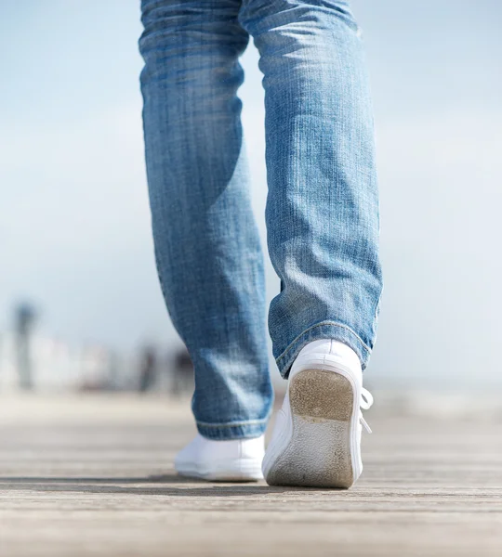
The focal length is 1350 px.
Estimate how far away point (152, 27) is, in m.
1.873
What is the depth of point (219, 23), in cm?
185.5
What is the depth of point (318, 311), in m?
1.592
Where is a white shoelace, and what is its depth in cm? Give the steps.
Location: (365, 407)
Edge pixels: (365, 389), (368, 433)
Size in pixels = √((368 − 365)² + (433 − 389)²) = 44 px
Real size ≈ 5.3 cm
Distance = focal length × real size ÷ size in pixels = 1350 × 5.3 ÷ 44 = 162.6 cm
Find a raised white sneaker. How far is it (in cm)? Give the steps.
Location: (320, 420)
Edge pixels: (305, 485), (336, 342)
Size in pixels = √((336 − 305)² + (485 − 342)²) = 146 px
Real size ≈ 17.3 cm
Distance = focal length × real size ÷ size in pixels = 1350 × 17.3 ÷ 146 = 160.0 cm
